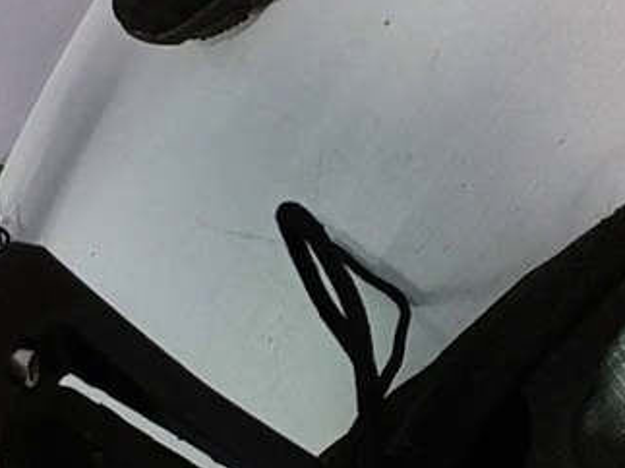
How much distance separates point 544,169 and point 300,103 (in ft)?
0.445

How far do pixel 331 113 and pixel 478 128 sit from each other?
79mm

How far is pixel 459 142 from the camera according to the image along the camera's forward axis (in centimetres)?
24.9

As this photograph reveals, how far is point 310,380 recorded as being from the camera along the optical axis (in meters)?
0.272

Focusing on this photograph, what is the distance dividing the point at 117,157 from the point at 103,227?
0.048 meters

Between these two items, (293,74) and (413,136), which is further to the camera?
(293,74)

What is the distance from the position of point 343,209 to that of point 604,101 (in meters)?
0.117

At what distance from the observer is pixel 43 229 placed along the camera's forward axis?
500 millimetres

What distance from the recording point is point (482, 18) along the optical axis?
25.6 cm

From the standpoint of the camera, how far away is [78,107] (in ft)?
1.659

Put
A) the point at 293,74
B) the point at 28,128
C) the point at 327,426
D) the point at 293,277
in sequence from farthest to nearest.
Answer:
the point at 28,128 → the point at 293,74 → the point at 293,277 → the point at 327,426

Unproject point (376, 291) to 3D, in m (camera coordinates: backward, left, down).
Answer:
(-0.258, -0.025, 0.022)

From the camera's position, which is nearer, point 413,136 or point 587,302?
point 587,302

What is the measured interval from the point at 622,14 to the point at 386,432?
0.582 feet

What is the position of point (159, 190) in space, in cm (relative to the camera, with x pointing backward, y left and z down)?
(-38.8, 9.0, -2.6)

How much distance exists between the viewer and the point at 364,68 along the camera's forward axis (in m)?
0.295

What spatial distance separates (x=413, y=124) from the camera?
0.876ft

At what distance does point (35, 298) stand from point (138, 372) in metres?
0.024

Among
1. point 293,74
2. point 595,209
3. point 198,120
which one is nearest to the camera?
point 595,209

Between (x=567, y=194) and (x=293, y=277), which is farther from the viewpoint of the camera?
(x=293, y=277)

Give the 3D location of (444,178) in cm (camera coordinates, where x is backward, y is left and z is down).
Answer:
(-25.0, -5.0, -2.1)

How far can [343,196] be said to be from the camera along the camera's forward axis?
28.4 centimetres

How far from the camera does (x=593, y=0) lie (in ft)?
0.730
